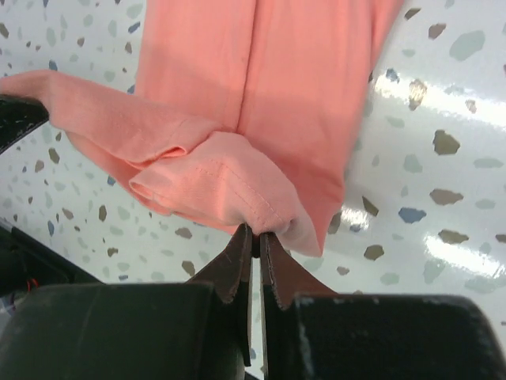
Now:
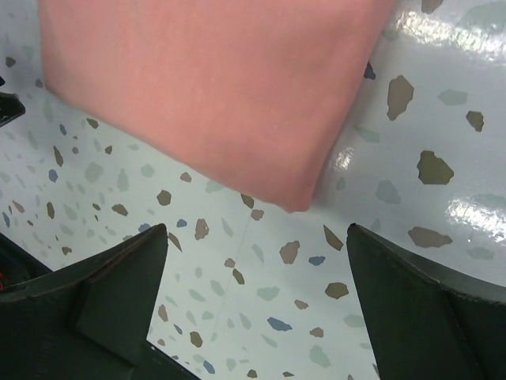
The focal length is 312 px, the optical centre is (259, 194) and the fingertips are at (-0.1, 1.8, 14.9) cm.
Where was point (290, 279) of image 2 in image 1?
[333, 247]
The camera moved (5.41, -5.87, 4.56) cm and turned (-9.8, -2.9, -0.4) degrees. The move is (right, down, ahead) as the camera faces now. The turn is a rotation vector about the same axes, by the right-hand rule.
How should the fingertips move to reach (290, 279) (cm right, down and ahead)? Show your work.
Match in image 1: (333, 247)
Lens distortion: small
Without the rotation = (333, 247) rotated by (9.8, 2.9, 0.4) degrees = (349, 194)
Parallax in y = 194 - 279 = -85 px
Pixels from centre = 194 - 194 = 0 px
Depth = (focal length · move down - pixels from centre · move ahead) / parallax = (312 · (-5.87) - 0 · 4.56) / (-85) = (-1831.44 - 0) / (-85) = -1831.44 / (-85) = 21.5 cm
Right of the camera = (x - centre x) · depth / focal length = (290 - 259) · 21.5 / 312 = 2.1 cm
Down from the camera = (y - centre y) · depth / focal length = (279 - 194) · 21.5 / 312 = 5.9 cm
From the fingertips = (right, down, depth) - fingertips = (2.1, 5.9, 21.5) - (-0.1, 1.8, 14.9) = (2.2, 4.1, 6.6) cm
Between the fingers? no
